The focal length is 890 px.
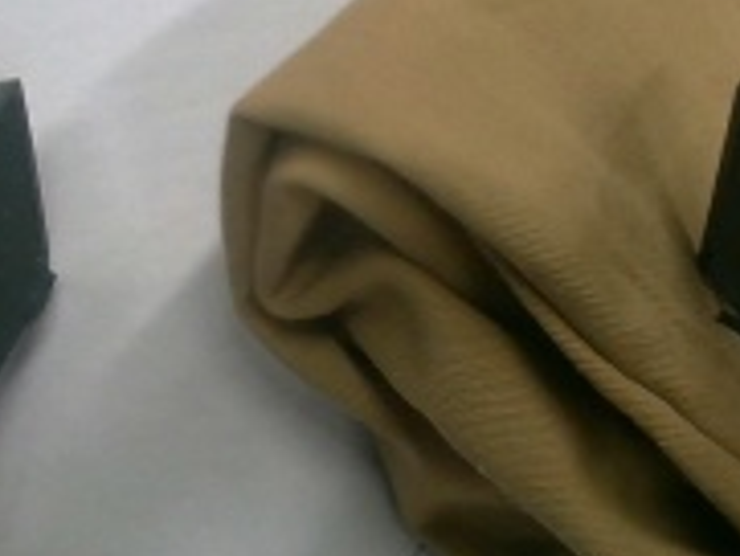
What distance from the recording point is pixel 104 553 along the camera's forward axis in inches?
3.69

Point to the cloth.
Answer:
[594, 141]

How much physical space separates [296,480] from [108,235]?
0.036m

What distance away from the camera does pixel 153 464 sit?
0.321 ft

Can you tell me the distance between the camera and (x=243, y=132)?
7.9 centimetres

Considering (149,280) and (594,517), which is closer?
(594,517)

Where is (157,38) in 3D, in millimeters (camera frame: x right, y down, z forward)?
(-28, -31, 112)

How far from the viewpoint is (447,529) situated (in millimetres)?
102

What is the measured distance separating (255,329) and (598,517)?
0.038 meters

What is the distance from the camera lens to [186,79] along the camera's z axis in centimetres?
11.2

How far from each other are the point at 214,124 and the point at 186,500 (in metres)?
0.046

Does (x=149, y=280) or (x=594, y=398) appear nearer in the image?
(x=594, y=398)

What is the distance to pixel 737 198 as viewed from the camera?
0.089 meters

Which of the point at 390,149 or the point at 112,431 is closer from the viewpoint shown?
the point at 390,149

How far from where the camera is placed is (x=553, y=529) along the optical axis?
84 mm

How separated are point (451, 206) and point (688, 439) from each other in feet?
0.093

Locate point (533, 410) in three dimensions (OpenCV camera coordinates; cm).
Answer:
(1.5, 1.2, 8.5)

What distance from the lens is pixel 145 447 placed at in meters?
0.098
